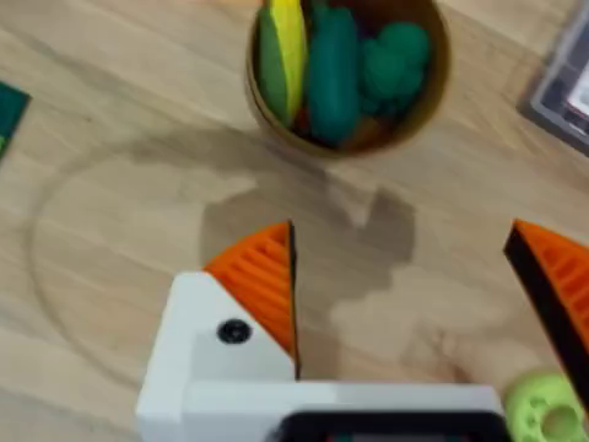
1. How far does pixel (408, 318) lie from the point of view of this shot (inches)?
16.2 inches
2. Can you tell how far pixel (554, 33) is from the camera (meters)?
0.421 meters
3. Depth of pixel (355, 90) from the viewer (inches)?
12.3 inches
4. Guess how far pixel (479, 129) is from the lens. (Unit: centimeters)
41.6 centimeters
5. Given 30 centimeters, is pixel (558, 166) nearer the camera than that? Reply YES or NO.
NO
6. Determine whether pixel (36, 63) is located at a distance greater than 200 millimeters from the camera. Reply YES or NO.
YES
